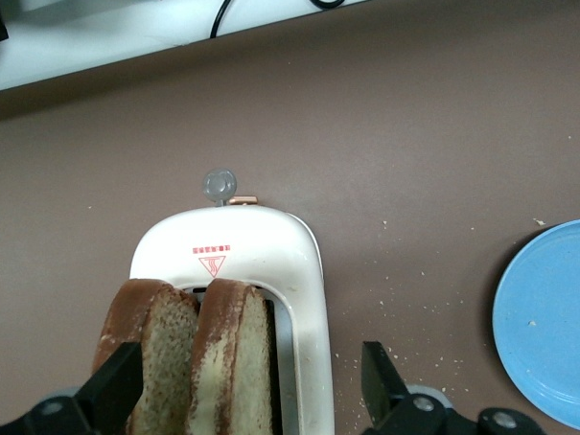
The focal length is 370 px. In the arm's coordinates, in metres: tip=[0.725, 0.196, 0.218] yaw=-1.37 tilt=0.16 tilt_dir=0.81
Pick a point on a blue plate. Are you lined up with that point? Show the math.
Blue plate: pixel (536, 309)
Spot straight below the gripper: (254, 346)
Gap right in the picture ≈ 0.244 m
Gap up in the picture ≈ -0.033 m, ignoring height (the point only appears above the landing spot because of the viewpoint)
Picture right, in the arm's axes = (cos(yaw), sin(yaw)) = (cos(-1.37), sin(-1.37)) = (0.199, -0.980)
Picture up, in the arm's axes = (-sin(yaw), cos(yaw)) = (0.980, 0.199)
Move = gap right × picture right + gap up × picture up = 0.244 × (0.199, -0.980) + (-0.033) × (0.980, 0.199) = (0.016, -0.246) m
Goal = tip + move = (0.725, 0.196) + (0.016, -0.246) = (0.741, -0.050) m
Distance to move = √(0.016² + (-0.246)²) = 0.247 m
Lined up (within 0.02 m)? 0.247 ≥ 0.02, so no
